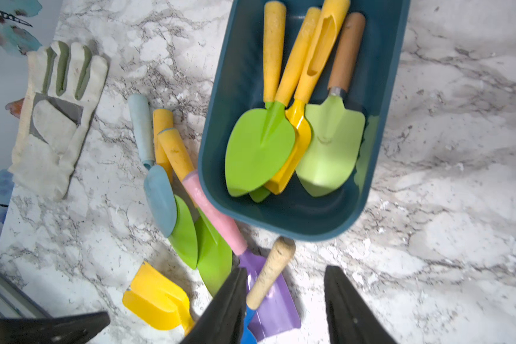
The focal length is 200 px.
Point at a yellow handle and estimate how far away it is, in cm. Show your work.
Position in the image: (327, 17)
Opposite edges: (310, 42), (331, 50)
Apparent span = sqrt((331 - 310)^2 + (50 - 42)^2) = 22 px
Actual span ≈ 2.2 cm
Depth = focal length * actual span / apparent span = 200 * 2.2 / 22 = 20.0 cm
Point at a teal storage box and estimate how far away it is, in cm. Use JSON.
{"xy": [301, 217], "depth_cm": 21.7}
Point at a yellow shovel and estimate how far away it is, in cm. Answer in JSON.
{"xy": [321, 46], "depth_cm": 21.0}
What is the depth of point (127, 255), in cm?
30.4
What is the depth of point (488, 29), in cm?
19.9
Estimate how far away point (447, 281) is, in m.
0.194
